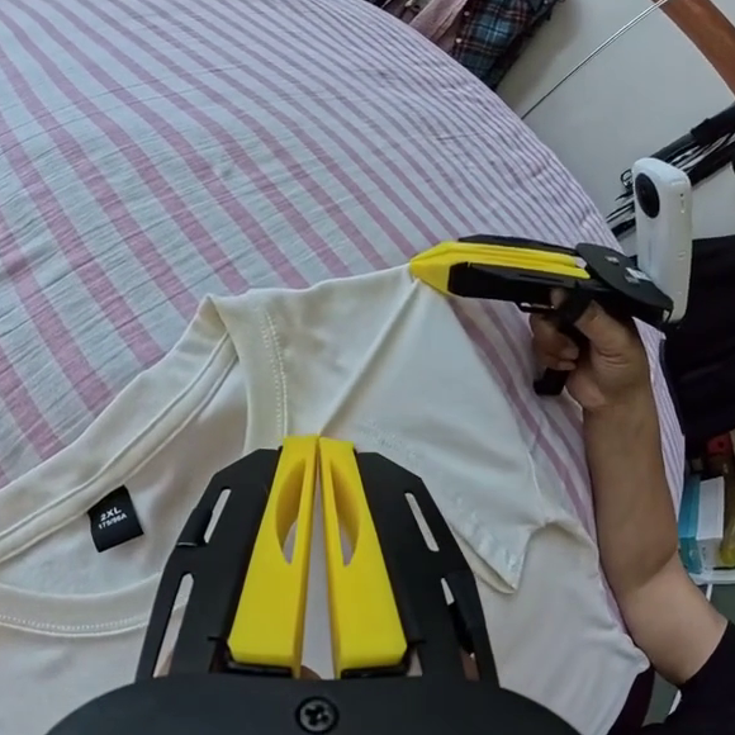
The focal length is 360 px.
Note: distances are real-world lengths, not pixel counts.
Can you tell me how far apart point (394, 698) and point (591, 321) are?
0.358 meters

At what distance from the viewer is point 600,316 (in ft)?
1.018

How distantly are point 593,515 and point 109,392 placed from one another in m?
0.602

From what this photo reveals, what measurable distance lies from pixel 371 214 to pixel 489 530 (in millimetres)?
359

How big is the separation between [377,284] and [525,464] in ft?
0.787

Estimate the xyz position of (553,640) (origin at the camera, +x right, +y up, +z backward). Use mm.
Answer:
(254, -322, -335)

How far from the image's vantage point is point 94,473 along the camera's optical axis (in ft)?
0.569

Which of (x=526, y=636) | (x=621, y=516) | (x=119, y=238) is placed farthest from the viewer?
(x=621, y=516)

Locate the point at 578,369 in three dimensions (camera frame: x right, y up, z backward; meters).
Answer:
(0.238, 0.007, -0.373)

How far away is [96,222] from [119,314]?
0.099m

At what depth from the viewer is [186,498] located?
0.670 feet

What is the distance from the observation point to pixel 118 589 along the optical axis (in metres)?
0.157

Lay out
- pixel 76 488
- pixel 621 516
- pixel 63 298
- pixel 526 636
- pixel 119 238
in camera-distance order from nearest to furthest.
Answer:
pixel 76 488 < pixel 63 298 < pixel 119 238 < pixel 526 636 < pixel 621 516

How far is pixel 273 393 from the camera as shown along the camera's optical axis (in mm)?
257

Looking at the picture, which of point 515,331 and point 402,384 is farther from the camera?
point 515,331

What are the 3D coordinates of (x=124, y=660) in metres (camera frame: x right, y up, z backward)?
(-0.153, -0.186, -0.140)

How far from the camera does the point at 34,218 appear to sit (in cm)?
21.0

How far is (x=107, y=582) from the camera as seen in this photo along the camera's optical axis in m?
0.156

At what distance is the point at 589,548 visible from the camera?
0.405m

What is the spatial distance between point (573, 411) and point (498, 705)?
1.704 feet

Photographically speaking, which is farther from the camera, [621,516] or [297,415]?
[621,516]

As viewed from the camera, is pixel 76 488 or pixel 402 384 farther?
pixel 402 384

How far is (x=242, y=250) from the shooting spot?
1.004 ft
